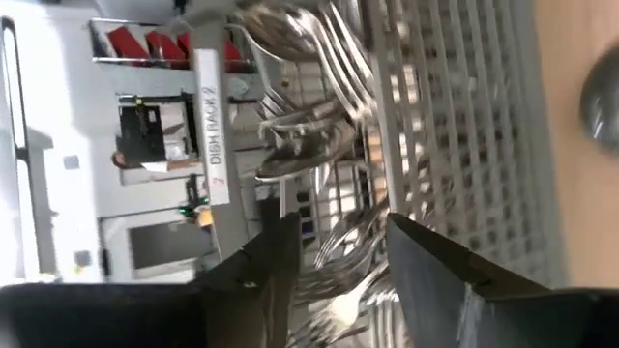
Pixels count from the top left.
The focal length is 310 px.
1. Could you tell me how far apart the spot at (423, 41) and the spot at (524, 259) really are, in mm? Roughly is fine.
around 124 millimeters
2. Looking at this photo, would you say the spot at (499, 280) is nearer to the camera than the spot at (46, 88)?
yes
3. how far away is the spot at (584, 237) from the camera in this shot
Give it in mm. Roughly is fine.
around 190 millimeters
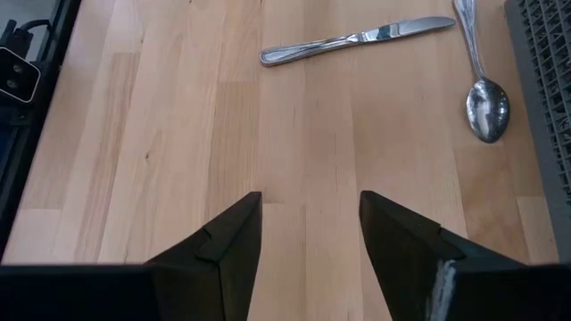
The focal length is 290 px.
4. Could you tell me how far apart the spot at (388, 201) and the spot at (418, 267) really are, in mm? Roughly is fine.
around 30 millimeters
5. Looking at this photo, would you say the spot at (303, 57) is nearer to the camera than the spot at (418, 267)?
no
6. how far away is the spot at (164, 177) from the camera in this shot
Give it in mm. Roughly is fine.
around 283 millimeters
